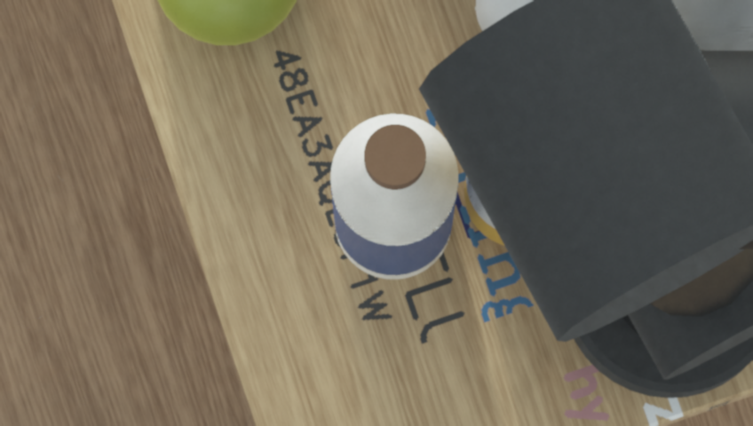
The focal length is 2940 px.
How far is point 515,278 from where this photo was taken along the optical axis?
5.253 feet

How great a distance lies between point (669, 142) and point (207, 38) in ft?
2.23

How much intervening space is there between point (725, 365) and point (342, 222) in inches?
8.78

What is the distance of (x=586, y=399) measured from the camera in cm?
159.0

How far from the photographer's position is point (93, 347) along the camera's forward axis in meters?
2.28

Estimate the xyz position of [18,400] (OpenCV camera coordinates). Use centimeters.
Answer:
(-27.7, 14.5, 227.7)

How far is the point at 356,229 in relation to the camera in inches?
58.14

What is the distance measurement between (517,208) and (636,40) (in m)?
0.07

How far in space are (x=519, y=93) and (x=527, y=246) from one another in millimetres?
50

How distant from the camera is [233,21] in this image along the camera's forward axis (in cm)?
156.5

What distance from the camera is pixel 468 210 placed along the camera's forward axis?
5.250 ft

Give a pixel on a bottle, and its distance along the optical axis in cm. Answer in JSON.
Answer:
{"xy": [393, 195], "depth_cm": 144.0}

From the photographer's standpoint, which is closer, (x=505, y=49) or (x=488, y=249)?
(x=505, y=49)

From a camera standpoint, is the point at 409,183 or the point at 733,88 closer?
the point at 733,88

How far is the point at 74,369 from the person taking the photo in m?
2.28

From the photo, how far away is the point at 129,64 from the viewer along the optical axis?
2.32 meters

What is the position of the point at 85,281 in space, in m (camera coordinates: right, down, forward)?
(-0.227, 0.054, 2.293)
